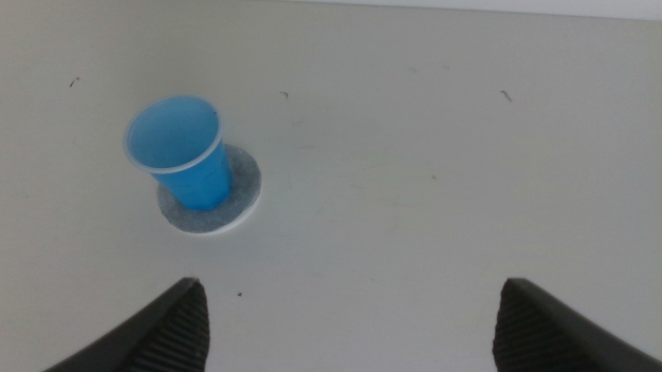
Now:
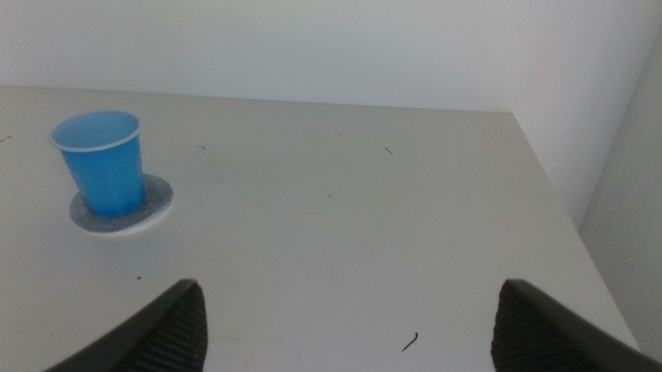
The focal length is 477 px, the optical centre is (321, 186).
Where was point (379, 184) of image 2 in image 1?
[494, 157]
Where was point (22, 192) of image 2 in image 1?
[106, 168]
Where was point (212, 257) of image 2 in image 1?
[310, 268]
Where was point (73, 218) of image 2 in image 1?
[163, 211]
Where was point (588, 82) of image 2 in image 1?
out of view
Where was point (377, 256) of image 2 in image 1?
[491, 274]
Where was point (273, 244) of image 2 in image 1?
[374, 252]
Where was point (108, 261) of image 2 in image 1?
[206, 270]
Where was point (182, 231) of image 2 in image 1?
[275, 229]
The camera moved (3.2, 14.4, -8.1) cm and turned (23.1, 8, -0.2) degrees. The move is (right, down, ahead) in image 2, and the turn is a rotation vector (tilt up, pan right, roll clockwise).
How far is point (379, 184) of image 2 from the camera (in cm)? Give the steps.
In image 1: (494, 157)
Lens distortion: small
Without the rotation = (494, 157) rotated by (-23.1, -8, 0.2) degrees = (429, 354)
Disparity in y = 354 - 184 = 170 px
Pixels from centre = 354 - 186 = 168 px
Depth = (focal length * move down - pixels from centre * move ahead) / disparity = (477 * 14.4 - 168 * (-8.1)) / 170 = (6868.8 - (-1360.8)) / 170 = 8229.6 / 170 = 48.4 cm
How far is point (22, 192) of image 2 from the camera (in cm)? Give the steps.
In image 1: (106, 168)
Lens distortion: small
Without the rotation = (106, 168) rotated by (-23.1, -8, 0.2) degrees = (-1, 375)
Disparity in y = 375 - 192 = 183 px
Pixels from centre = 375 - 186 = 189 px
Depth = (focal length * move down - pixels from centre * move ahead) / disparity = (477 * 14.4 - 189 * (-8.1)) / 183 = (6868.8 - (-1530.9)) / 183 = 8399.7 / 183 = 45.9 cm
